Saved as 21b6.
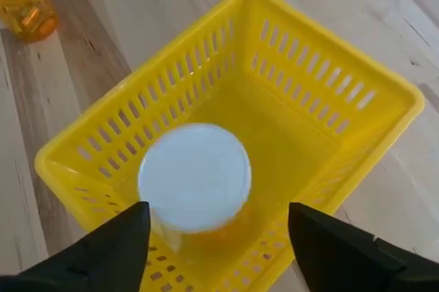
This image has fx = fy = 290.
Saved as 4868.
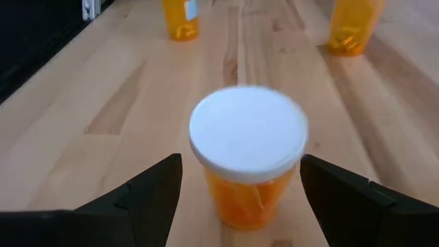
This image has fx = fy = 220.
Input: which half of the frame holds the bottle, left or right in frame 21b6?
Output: Left.
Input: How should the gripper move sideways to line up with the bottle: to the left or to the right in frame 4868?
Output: Right.
